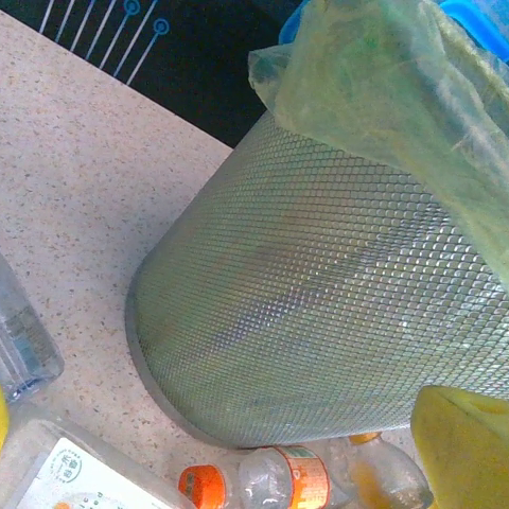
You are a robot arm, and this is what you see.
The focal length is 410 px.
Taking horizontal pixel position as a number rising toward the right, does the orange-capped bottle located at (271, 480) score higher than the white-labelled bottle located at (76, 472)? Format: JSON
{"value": "yes"}
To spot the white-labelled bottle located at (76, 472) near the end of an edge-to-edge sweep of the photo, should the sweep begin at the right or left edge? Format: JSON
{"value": "right"}
